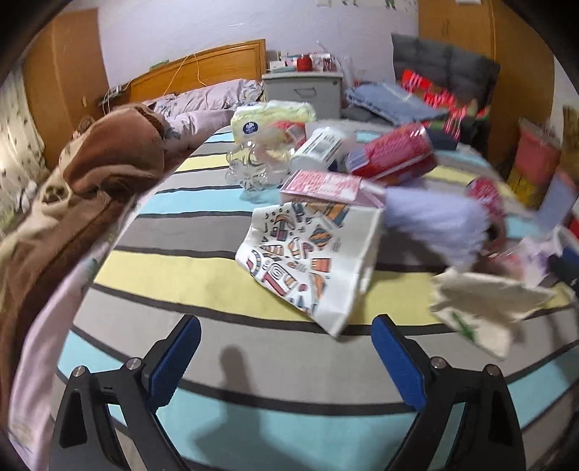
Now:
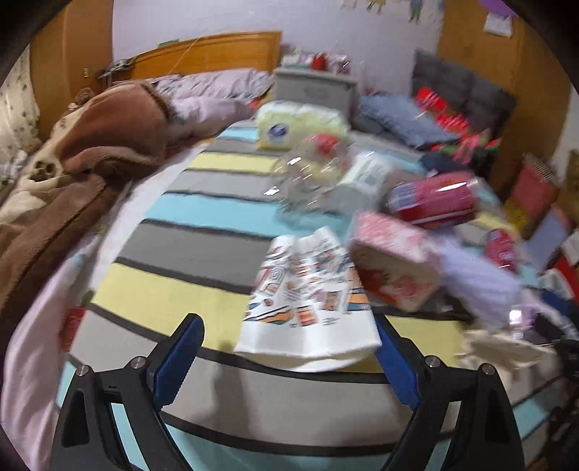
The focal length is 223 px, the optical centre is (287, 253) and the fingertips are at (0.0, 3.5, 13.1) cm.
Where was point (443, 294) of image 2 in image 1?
[406, 241]
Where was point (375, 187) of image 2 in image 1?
[324, 154]
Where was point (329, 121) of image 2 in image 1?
[297, 110]
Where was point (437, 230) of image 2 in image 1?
[400, 185]
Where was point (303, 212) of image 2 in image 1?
[260, 187]
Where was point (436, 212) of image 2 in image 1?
[389, 164]
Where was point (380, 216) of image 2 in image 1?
[319, 172]
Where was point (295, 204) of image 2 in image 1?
[252, 181]
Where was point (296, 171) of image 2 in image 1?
[247, 152]
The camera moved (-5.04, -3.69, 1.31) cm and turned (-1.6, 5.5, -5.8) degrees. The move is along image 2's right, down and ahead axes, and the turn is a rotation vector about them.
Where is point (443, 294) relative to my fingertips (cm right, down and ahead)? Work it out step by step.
Same point in image 1: (406, 241)
Lens distortion: too large to triangulate
Depth ≈ 16.2 cm
Right of the camera ≈ 14.1 cm
Down from the camera ≈ 3.7 cm
From the fingertips = (right, down, depth) - fingertips = (14.1, 3.7, 16.2) - (0.0, 3.5, 13.1) = (14.1, 0.2, 3.1) cm
Is that point where the fingertips would close? no
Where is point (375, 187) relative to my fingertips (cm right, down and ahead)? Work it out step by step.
Same point in image 1: (324, 154)
Lens distortion: small
Without the rotation = (324, 154) rotated by (1.6, -5.5, 5.8) degrees = (313, 151)
Parallax in x = 313 - 375 = -62 px
Pixels from centre = 313 - 287 = 26 px
Depth = (focal length · move right - pixels from centre · move ahead) / parallax = (223 · (-5.04) - 26 · 1.31) / (-62) = (-1123.92 - 34.06) / (-62) = -1157.98 / (-62) = 18.7 cm
Right of the camera ≈ 8.1 cm
Down from the camera ≈ -6.1 cm
From the fingertips = (right, down, depth) - fingertips = (8.1, -6.1, 18.7) - (0.0, 3.5, 13.1) = (8.1, -9.6, 5.6) cm
Is that point where the fingertips would close? no
